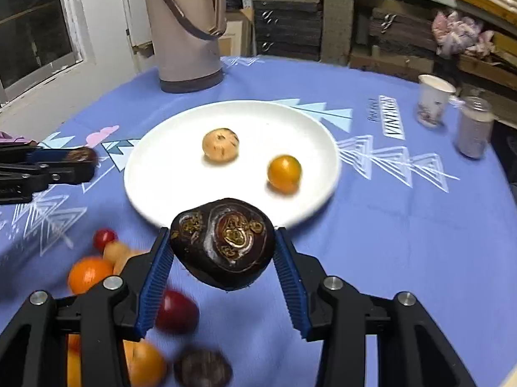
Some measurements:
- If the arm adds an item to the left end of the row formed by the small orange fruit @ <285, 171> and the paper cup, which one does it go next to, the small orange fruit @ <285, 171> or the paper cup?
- the small orange fruit
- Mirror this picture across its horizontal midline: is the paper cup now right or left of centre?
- right
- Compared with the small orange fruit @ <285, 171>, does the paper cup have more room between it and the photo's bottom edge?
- yes
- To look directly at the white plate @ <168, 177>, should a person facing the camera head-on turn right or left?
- right
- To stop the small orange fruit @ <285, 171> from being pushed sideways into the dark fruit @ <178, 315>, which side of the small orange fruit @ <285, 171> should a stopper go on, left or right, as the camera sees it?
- left
